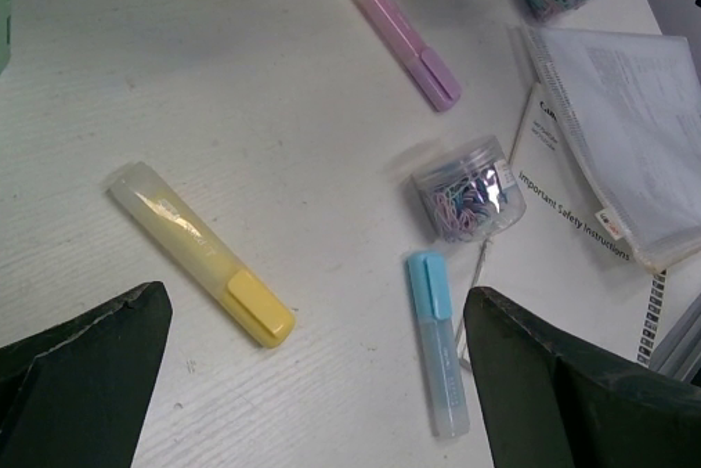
The estimated depth of the blue highlighter @ [436, 342] from the camera is 0.34 metres.
Measured end to end, the yellow highlighter @ [198, 255] is approximately 0.12 metres.
The distance from the camera to the yellow highlighter @ [198, 255] is 0.27 metres.
To fit around the blue highlighter @ [436, 342], the fingers should spread 0.02 metres.
The longest side of the blue highlighter @ [436, 342] is approximately 0.12 metres.
The distance separating the yellow highlighter @ [198, 255] and the blue highlighter @ [436, 342] is roughly 0.16 metres.
